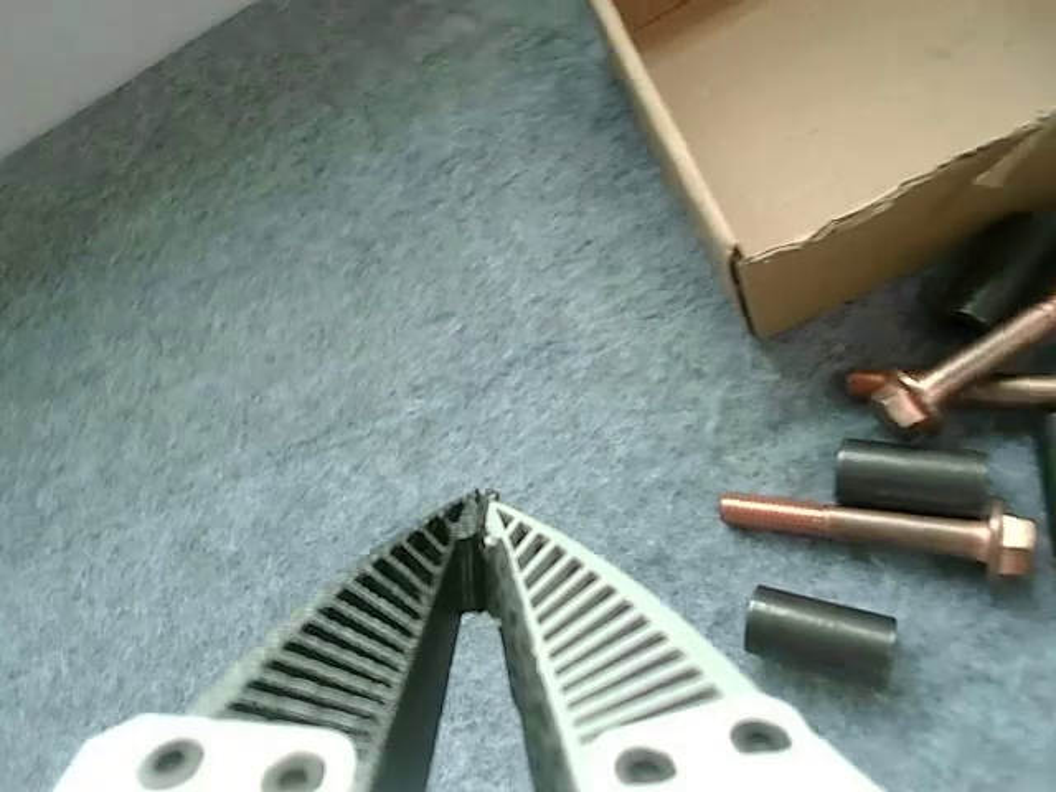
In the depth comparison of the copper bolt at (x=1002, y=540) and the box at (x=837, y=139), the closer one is the copper bolt.
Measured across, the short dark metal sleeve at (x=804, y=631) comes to 1.6 centimetres.
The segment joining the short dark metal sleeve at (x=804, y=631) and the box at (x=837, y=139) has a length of 15.8 centimetres.
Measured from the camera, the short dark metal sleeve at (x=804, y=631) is 18.6 centimetres away.
